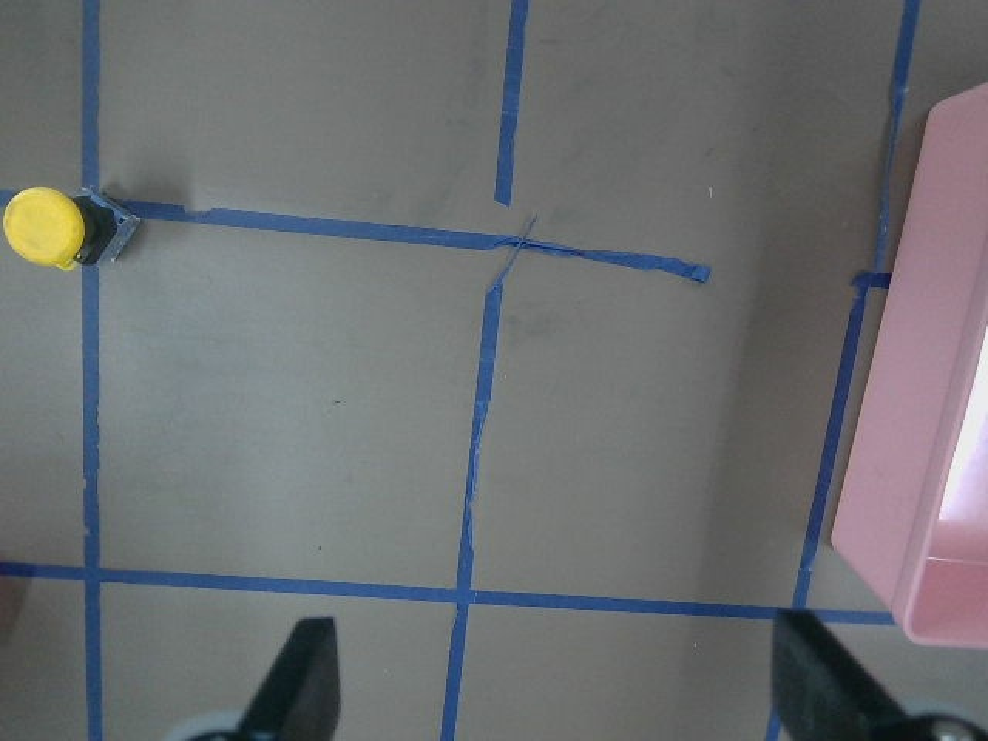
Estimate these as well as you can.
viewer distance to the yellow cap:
353 mm
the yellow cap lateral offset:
239 mm left
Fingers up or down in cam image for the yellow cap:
Up
